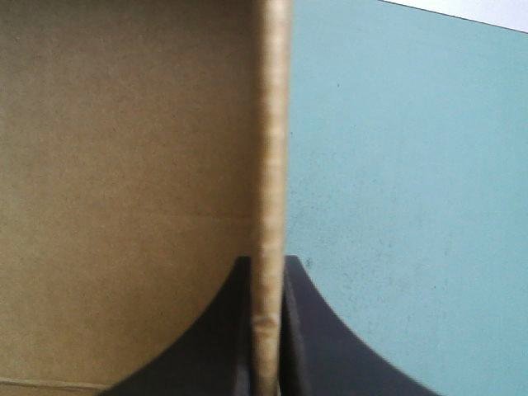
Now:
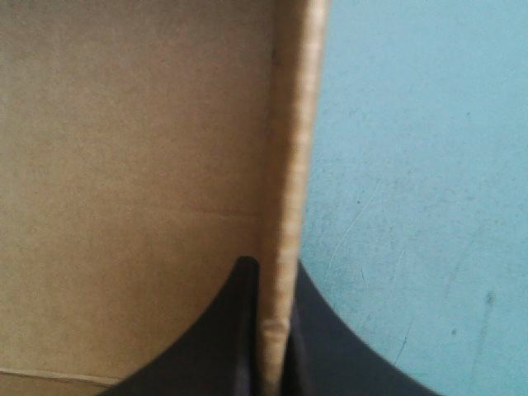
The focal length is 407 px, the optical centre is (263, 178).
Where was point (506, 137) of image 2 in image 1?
[309, 146]
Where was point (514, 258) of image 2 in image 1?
[317, 229]
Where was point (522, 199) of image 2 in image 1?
[321, 188]
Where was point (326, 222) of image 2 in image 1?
hidden
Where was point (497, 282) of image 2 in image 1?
[305, 247]
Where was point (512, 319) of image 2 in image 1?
[317, 273]
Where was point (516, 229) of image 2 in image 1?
[317, 209]
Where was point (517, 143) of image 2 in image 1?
[316, 150]
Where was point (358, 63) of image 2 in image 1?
hidden
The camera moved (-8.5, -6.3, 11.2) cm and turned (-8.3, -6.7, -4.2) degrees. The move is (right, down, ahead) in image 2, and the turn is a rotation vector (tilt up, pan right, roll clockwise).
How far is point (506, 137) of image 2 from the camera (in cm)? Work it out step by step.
Same point in image 1: (309, 146)
Lens distortion: small
Corrected for the turn = (309, 146) rotated by (8.3, 6.7, 4.2) degrees = (364, 90)
Shift in x = 364 - 506 = -142 px
Pixels from centre = 364 - 263 = 101 px
Depth = (focal length * move right - pixels from centre * move ahead) / shift = (407 * (-8.5) - 101 * 11.2) / (-142) = (-3459.5 - 1131.2) / (-142) = -4590.7 / (-142) = 32.3 cm
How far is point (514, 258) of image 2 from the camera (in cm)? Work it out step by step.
Same point in image 1: (317, 229)
Lens distortion: small
Corrected for the turn = (317, 229) rotated by (8.3, 6.7, 4.2) degrees = (364, 176)
Shift in x = 364 - 514 = -150 px
Pixels from centre = 364 - 263 = 101 px
Depth = (focal length * move right - pixels from centre * move ahead) / shift = (407 * (-8.5) - 101 * 11.2) / (-150) = (-3459.5 - 1131.2) / (-150) = -4590.7 / (-150) = 30.6 cm
